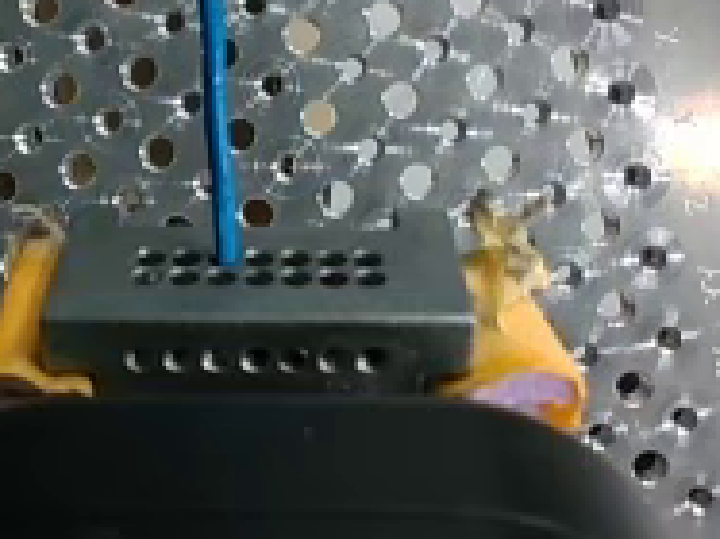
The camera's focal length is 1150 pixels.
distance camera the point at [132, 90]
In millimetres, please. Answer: 272 millimetres
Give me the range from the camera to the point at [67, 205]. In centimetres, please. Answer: 27.6 centimetres
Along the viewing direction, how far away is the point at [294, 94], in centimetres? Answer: 27.4 centimetres
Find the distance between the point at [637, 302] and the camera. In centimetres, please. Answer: 28.5 centimetres
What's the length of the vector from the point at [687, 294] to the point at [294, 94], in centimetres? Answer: 10.5 centimetres
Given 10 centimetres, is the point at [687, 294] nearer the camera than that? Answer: No
